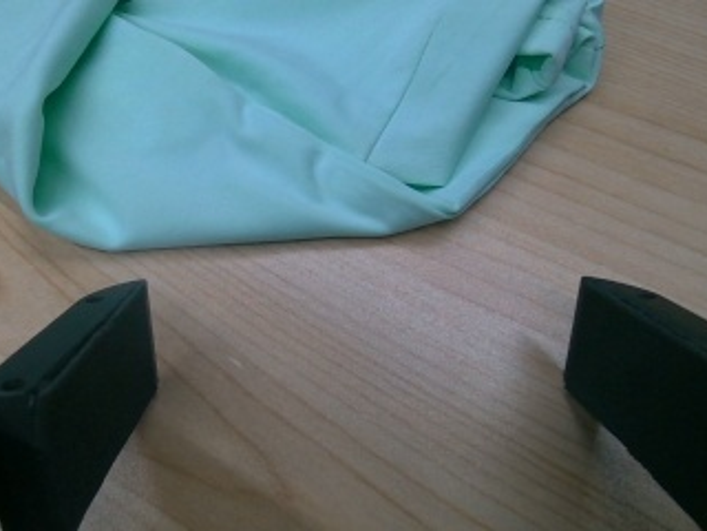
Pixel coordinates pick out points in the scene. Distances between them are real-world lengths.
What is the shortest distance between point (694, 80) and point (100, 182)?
17.2 cm

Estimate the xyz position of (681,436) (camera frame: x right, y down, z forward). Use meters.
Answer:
(0.043, 0.023, 0.067)

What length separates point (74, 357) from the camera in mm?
58

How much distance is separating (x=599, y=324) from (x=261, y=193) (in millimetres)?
75

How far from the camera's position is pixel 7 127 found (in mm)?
107

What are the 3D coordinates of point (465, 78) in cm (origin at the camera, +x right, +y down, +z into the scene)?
(2.9, -4.9, 12.8)

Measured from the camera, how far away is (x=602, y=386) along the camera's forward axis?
0.268 feet

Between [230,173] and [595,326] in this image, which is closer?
[595,326]

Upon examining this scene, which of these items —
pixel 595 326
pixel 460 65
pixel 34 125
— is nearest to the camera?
pixel 595 326

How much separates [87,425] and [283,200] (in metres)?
0.067

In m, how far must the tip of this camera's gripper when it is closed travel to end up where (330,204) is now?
0.021

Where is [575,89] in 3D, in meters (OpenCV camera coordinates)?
(0.061, -0.049, 0.139)

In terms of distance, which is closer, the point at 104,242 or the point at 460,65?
the point at 104,242

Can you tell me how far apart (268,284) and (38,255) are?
0.056 m

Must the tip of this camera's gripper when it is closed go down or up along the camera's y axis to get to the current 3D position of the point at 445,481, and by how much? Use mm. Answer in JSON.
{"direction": "down", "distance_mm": 35}

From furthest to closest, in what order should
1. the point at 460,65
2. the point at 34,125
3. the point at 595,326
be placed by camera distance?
1. the point at 460,65
2. the point at 34,125
3. the point at 595,326

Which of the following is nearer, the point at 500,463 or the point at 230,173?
the point at 500,463

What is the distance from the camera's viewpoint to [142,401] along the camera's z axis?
7.9cm

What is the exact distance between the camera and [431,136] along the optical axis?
0.402 ft

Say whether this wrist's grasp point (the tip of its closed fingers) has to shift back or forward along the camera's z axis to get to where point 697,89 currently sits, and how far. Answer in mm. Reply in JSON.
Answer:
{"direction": "forward", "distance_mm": 37}

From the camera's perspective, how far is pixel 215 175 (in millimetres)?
116

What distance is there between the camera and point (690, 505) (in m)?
0.066

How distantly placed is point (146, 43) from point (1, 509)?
11.5cm

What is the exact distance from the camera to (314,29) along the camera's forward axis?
0.139 m

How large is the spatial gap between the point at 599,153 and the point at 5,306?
0.506ft

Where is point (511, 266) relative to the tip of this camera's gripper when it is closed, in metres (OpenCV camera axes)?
(0.038, -0.006, 0.004)

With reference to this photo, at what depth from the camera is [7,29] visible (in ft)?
0.414
